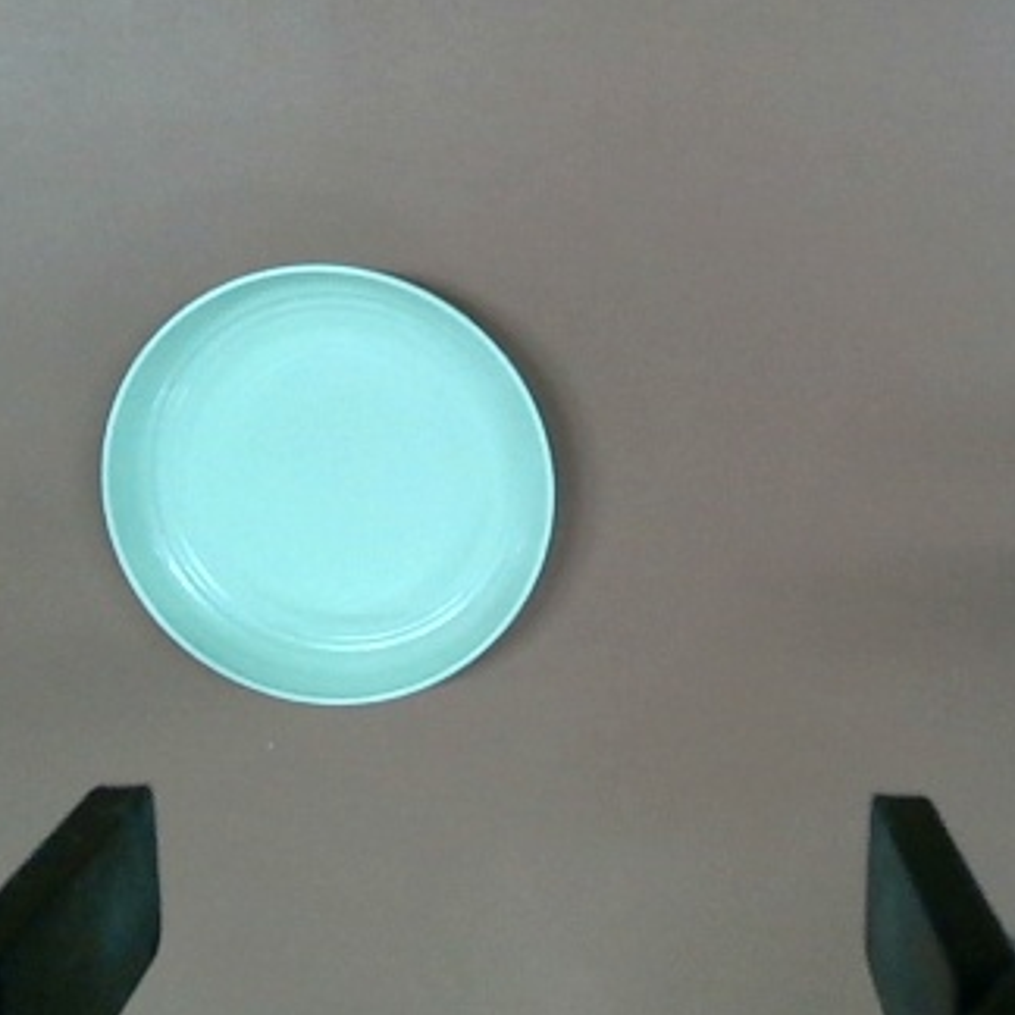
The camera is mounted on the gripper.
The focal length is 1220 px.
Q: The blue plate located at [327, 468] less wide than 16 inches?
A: yes
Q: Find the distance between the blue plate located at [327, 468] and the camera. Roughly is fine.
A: 22 inches
